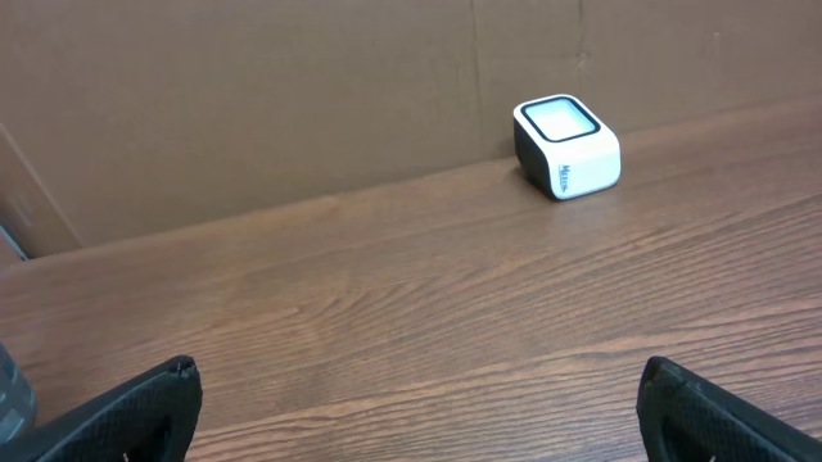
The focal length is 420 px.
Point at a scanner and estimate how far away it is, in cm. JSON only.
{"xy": [565, 148], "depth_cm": 46.3}
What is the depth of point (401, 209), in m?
0.542
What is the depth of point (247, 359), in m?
0.354
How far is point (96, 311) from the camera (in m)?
0.466
